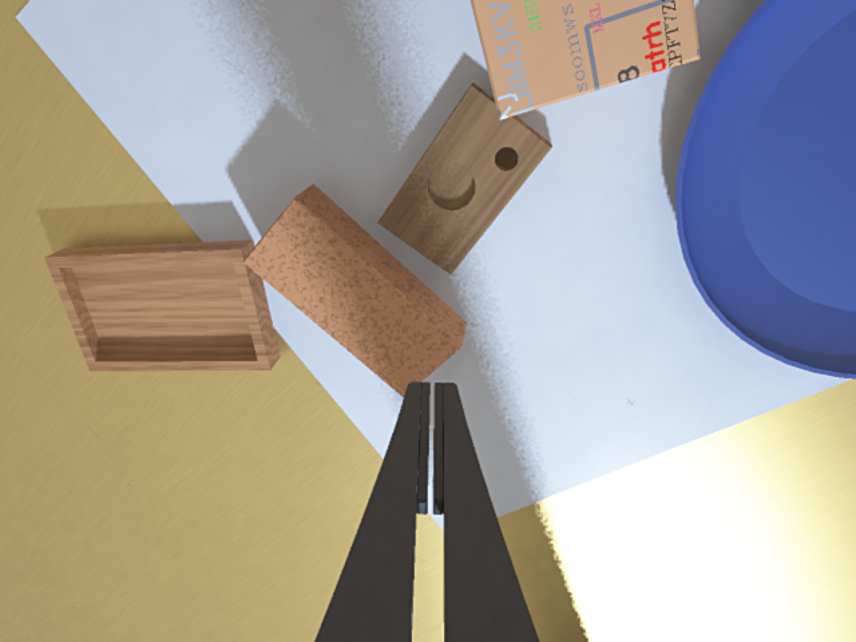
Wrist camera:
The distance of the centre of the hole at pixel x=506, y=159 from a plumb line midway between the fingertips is 3 cm.
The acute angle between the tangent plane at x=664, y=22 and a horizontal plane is 0°.
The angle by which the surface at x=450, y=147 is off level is 0°.
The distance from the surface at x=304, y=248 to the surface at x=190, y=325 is 9 cm.
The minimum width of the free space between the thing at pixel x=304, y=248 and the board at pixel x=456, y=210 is 1 cm.
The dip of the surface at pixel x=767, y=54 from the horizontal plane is 21°.
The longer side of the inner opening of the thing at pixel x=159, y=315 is 9 cm.
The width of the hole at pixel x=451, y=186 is 2 cm.
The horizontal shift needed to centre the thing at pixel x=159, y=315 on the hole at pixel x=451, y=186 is 16 cm.
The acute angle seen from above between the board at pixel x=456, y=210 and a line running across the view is 55°.
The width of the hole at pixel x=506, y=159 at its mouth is 1 cm.
